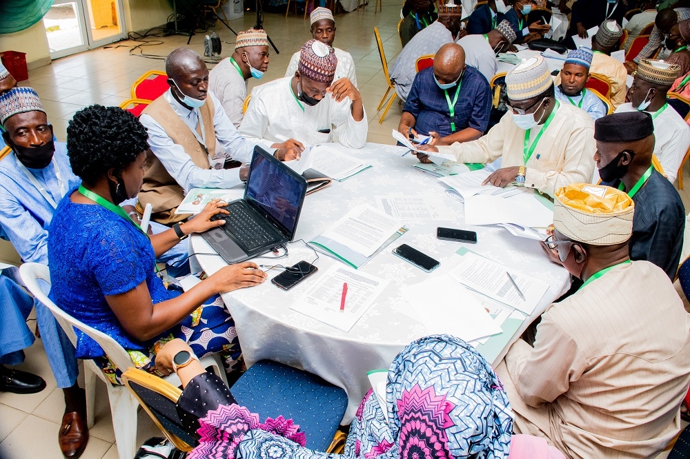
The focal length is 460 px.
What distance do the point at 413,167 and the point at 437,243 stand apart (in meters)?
0.81

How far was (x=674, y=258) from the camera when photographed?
2156 mm

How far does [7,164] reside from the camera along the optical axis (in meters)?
2.20

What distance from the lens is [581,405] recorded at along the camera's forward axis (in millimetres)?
1469

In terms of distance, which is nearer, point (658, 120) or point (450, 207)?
point (450, 207)

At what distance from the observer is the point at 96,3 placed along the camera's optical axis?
7820mm

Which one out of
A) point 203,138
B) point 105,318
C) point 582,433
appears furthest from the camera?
point 203,138

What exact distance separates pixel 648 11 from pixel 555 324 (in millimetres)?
7185

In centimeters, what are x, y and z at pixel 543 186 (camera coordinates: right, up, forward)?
(105, 23, 243)

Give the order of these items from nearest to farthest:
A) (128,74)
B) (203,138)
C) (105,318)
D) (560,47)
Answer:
(105,318) < (203,138) < (560,47) < (128,74)

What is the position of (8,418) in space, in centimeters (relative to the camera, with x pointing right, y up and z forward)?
(-156, -88, 212)

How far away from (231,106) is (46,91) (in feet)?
12.7

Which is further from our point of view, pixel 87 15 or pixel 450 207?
pixel 87 15

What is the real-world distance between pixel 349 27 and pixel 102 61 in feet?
18.3

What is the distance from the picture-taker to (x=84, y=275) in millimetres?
1554

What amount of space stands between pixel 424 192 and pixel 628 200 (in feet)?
3.41

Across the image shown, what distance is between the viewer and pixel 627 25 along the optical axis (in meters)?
6.69

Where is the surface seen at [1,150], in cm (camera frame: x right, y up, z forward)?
(-178, 41, 237)

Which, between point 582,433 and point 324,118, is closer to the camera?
point 582,433

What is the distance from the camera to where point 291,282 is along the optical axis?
5.74 feet

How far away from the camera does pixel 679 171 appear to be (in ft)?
14.1

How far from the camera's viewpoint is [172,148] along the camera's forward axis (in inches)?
98.9

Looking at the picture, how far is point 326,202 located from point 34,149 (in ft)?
4.71
